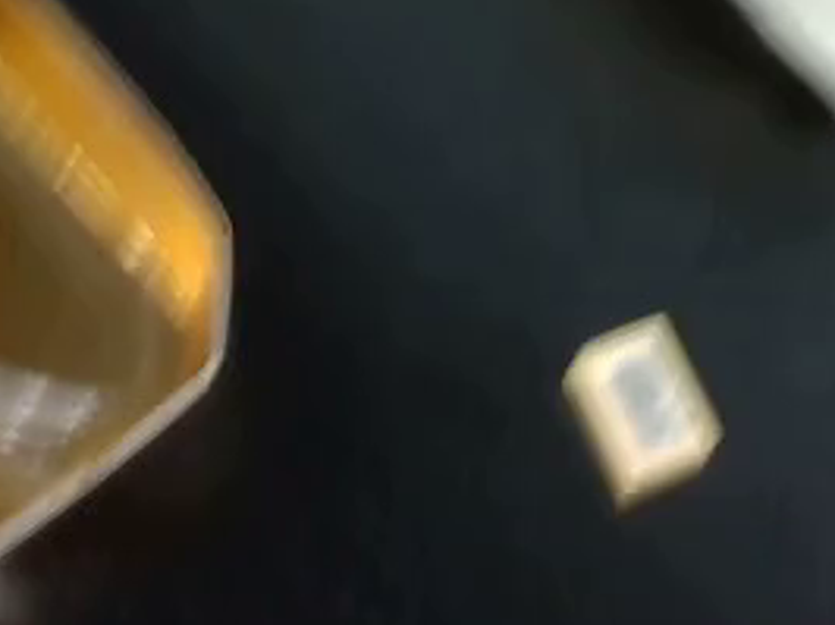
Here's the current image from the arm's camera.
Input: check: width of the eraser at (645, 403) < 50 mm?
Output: yes
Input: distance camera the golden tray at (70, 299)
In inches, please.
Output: ~17.0 in
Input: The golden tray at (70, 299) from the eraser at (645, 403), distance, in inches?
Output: ~5.3 in
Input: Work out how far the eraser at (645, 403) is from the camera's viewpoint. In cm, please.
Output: ~45.5 cm
